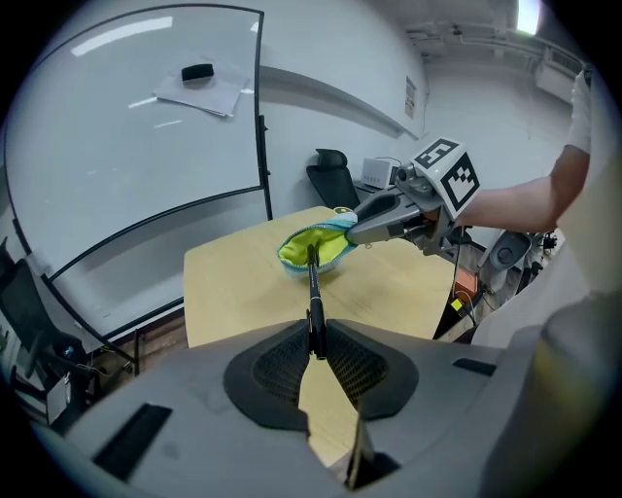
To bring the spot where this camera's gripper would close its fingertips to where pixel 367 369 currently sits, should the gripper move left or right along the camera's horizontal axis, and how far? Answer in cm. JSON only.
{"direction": "right", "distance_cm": 2.1}

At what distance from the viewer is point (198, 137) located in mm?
370

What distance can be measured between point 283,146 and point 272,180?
0.243 metres

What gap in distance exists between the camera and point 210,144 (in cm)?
41.1

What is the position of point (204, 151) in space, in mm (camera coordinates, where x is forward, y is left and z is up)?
(410, 403, 364)

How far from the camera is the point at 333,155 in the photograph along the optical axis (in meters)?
1.026

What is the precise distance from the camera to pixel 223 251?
40.5 centimetres

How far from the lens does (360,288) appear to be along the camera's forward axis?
11.46 inches

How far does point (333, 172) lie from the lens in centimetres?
108.8

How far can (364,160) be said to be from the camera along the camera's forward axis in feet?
3.866

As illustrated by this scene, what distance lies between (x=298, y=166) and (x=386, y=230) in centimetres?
103.3

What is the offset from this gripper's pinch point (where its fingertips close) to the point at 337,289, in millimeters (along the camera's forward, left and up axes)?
(182, -42, -29)

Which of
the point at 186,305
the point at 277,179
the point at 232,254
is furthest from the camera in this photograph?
the point at 277,179

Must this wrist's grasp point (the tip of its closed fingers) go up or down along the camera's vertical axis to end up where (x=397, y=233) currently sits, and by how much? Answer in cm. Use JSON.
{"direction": "up", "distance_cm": 7.3}

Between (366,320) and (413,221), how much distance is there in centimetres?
17.7

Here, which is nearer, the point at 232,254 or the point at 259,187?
the point at 232,254

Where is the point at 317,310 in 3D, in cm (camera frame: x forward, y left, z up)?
(11.6, -0.3, -5.1)

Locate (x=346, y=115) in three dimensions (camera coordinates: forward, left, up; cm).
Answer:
(100.8, -29.0, 117.8)

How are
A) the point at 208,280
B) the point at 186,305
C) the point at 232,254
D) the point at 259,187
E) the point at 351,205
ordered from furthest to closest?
the point at 351,205 → the point at 259,187 → the point at 232,254 → the point at 208,280 → the point at 186,305

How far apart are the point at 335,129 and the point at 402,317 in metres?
1.384

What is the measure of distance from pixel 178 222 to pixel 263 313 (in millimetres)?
840

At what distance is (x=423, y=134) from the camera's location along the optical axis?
1754 mm

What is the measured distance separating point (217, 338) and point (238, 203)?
86.0cm

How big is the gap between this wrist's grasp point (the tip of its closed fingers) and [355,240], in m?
0.122

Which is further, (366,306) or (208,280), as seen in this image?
(208,280)

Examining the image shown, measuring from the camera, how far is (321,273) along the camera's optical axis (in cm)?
32.9
